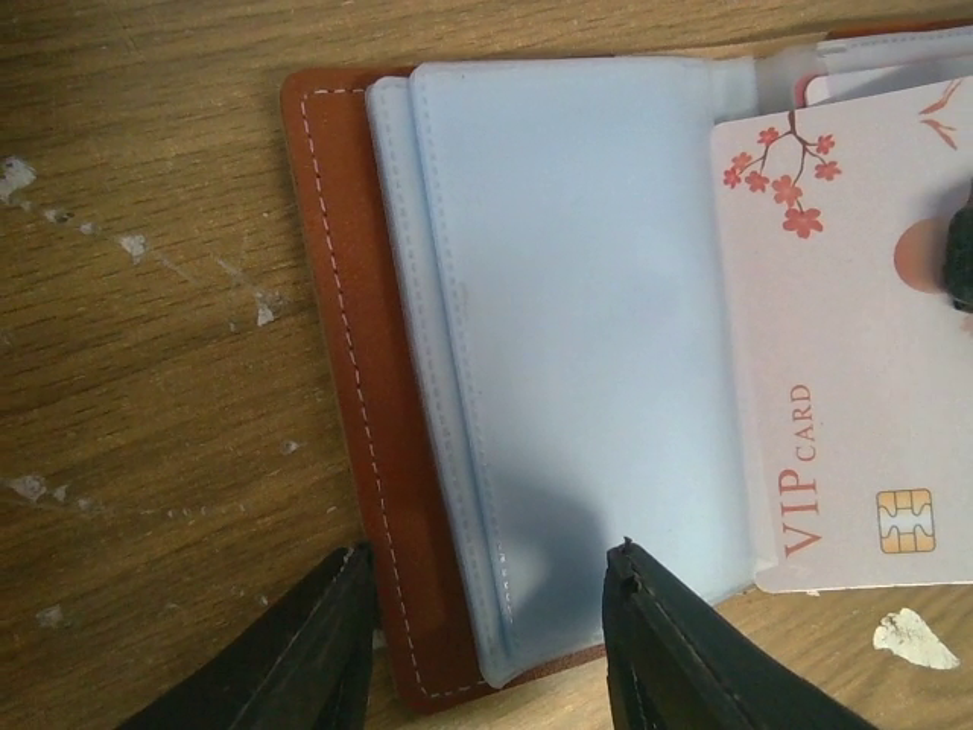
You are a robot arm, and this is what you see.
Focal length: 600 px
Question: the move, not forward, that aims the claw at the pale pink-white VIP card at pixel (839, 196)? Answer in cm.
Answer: 6.2 right, 5.5 up

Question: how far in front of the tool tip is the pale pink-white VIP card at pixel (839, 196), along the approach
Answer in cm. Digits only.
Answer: 3.7

